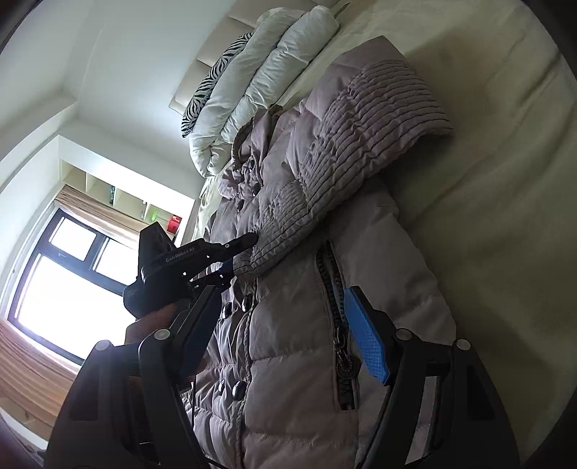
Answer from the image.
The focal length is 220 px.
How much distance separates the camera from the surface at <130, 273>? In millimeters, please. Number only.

2121

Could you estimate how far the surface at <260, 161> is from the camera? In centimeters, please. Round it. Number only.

43

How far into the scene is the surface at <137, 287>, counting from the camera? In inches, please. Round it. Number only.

8

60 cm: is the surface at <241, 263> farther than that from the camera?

Nope

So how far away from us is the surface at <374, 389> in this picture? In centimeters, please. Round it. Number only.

10

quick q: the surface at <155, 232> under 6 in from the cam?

Nope

